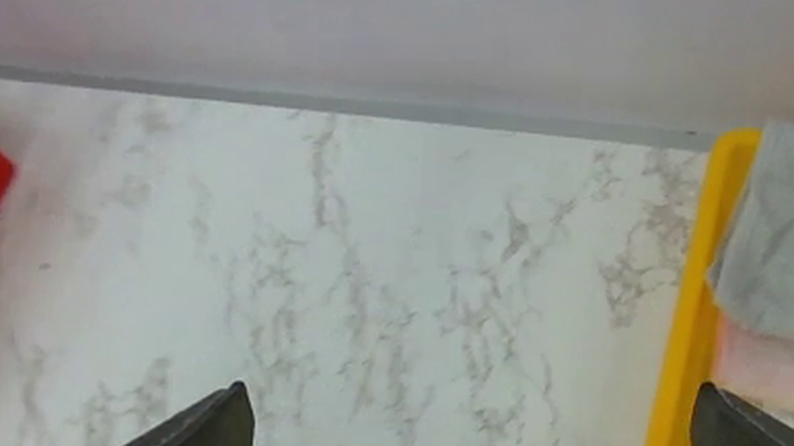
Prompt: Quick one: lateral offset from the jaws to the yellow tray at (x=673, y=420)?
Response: Right 10 centimetres

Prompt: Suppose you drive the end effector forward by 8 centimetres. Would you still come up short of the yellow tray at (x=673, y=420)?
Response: Yes

